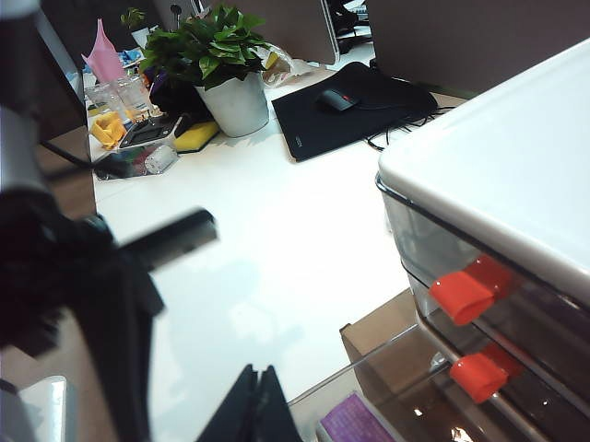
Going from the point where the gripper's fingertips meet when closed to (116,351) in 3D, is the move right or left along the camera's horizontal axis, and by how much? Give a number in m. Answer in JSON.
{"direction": "left", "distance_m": 0.066}

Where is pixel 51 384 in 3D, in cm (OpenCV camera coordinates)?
(-29.5, 19.6, 49.8)

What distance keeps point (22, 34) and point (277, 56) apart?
112.2 cm

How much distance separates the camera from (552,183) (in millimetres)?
132

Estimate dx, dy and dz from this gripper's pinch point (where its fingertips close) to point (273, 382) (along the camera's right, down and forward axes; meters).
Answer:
(0.003, -0.002, -0.005)

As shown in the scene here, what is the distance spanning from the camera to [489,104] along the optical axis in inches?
7.29

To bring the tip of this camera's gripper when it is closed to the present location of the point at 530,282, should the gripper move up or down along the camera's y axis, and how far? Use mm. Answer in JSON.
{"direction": "up", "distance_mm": 20}

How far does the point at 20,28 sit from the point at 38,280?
111 mm

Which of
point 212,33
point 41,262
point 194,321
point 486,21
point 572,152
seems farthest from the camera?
point 212,33

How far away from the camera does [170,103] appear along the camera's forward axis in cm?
109.1

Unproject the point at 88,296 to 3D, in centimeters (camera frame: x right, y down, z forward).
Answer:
(-8.6, 3.1, 17.1)

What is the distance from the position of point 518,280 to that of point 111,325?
0.15 meters

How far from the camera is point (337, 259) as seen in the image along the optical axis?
52.4 centimetres

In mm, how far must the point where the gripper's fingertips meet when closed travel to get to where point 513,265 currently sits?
80

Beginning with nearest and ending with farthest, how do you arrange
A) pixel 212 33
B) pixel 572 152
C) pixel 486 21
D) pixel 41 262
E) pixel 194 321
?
pixel 572 152 < pixel 41 262 < pixel 194 321 < pixel 486 21 < pixel 212 33

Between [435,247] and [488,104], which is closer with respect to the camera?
[435,247]

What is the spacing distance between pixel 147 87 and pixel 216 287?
0.99 meters

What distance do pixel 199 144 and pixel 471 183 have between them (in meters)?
0.92

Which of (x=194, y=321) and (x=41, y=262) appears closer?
(x=41, y=262)

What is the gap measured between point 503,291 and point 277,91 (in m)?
1.12

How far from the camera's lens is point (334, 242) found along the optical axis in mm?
555

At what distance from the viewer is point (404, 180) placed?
0.16 meters

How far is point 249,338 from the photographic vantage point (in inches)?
18.21

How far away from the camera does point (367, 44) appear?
128.6 centimetres

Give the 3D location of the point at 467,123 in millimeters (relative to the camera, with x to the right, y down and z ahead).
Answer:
(71, -40, 178)

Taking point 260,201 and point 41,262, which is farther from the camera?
point 260,201

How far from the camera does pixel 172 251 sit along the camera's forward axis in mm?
207
